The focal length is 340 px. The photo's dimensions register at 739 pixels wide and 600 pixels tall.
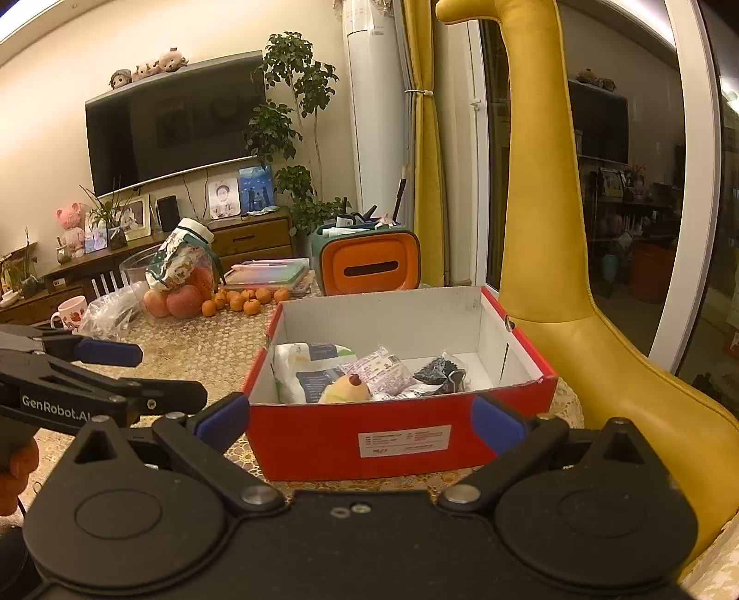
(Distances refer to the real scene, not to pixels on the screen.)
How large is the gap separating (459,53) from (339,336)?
1517mm

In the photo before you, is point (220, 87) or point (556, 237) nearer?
point (556, 237)

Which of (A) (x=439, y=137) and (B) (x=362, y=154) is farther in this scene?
(B) (x=362, y=154)

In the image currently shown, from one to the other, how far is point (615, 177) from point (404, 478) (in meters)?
2.615

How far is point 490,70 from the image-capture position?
1.203 meters

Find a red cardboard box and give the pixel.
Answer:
(324, 439)

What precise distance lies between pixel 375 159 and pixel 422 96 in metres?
0.411

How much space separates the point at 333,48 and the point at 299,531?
2.107m

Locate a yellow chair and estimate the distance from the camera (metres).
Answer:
(578,300), 0.484 metres

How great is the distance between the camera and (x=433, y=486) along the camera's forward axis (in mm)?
293

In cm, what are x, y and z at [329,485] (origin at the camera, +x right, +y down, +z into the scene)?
(-3.2, 16.5, 30.4)

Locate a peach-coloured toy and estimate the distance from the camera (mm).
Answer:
[344,390], 332 mm

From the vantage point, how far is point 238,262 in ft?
5.651

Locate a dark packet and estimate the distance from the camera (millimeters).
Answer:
[439, 369], 387 millimeters

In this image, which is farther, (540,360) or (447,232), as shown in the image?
(447,232)

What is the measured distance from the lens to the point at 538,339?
1.690 ft

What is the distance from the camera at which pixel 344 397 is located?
1.073ft

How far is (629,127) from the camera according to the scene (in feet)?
5.490

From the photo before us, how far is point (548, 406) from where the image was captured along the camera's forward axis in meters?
0.271

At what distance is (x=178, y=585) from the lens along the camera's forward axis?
0.032 meters

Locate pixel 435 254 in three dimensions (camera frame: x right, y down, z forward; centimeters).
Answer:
(37.2, -30.8, 170.0)
